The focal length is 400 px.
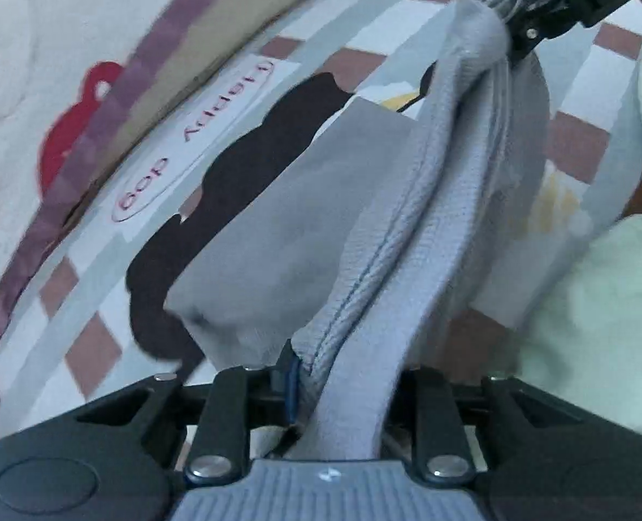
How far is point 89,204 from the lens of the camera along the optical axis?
0.471 meters

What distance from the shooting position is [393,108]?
0.366 m

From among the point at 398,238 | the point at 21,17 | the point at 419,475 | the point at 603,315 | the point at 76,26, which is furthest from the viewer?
the point at 76,26

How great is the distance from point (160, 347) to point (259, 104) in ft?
0.936

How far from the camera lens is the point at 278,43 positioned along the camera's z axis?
0.494 m

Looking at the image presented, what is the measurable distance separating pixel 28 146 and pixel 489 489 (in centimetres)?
54.4

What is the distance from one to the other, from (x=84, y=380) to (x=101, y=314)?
0.235 feet

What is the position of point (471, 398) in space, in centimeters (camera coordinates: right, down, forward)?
(3.7, 3.4, 9.0)

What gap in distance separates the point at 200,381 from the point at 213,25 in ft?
1.539

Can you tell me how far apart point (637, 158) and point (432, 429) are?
0.325m

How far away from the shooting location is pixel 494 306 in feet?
0.817

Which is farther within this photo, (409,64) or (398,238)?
(409,64)

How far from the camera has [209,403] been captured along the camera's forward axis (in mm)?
85

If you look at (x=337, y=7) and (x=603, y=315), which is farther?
(x=337, y=7)

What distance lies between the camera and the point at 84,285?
1.326ft

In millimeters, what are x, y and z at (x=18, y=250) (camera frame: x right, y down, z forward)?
(-409, -13, 435)

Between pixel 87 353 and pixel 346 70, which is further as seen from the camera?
pixel 346 70

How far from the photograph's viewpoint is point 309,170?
0.347 metres

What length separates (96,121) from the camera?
17.46 inches

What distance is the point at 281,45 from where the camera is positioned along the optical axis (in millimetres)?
489

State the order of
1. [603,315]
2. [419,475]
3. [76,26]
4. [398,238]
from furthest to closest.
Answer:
[76,26] > [603,315] > [398,238] > [419,475]

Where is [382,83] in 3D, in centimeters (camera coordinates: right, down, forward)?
(6.3, -18.3, 38.9)

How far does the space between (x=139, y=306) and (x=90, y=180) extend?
23.3cm
